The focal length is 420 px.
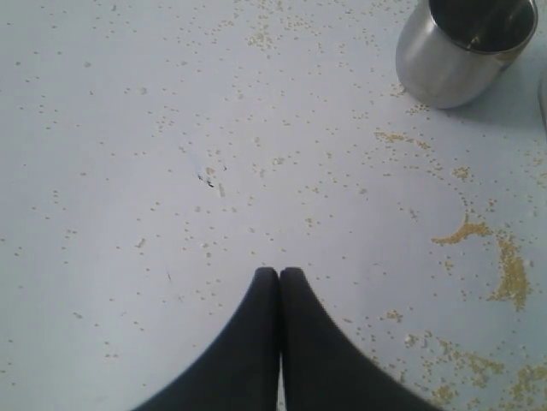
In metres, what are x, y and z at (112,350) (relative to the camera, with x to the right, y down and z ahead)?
(-0.098, 0.100, 0.260)

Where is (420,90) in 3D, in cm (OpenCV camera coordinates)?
(10.4, -6.7, 29.6)

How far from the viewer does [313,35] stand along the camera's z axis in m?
0.335

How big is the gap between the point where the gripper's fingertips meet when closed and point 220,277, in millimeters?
161

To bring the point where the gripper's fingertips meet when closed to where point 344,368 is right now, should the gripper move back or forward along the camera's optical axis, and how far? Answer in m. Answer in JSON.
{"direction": "back", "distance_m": 0.050}

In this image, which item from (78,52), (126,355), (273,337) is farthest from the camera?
(78,52)

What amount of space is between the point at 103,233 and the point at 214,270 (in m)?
0.079

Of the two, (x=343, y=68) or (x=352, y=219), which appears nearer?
(x=352, y=219)

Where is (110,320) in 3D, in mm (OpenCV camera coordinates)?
(-101, 83, 265)

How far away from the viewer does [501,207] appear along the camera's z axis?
292 mm

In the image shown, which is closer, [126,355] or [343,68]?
[126,355]

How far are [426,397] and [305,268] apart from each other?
10.3cm

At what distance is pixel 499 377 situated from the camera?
0.259 m

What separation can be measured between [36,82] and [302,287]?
0.985ft

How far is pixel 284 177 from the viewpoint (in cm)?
29.6

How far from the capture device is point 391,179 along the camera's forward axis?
11.70 inches

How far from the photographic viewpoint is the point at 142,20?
33.7cm

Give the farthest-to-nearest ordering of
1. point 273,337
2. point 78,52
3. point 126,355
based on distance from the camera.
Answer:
point 78,52, point 126,355, point 273,337

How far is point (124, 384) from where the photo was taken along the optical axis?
254 millimetres

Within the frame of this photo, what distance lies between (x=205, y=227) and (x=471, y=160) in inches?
7.62

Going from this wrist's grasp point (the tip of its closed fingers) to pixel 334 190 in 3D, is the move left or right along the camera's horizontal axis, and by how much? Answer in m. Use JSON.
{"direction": "right", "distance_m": 0.042}

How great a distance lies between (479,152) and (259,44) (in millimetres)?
183

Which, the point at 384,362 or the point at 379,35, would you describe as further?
the point at 379,35

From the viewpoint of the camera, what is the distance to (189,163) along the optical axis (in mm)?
298

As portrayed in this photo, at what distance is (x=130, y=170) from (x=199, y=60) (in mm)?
101

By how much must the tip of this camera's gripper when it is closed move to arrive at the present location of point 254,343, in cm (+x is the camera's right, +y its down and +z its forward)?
(-0.5, -0.3, -4.1)

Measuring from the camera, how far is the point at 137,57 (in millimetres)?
325
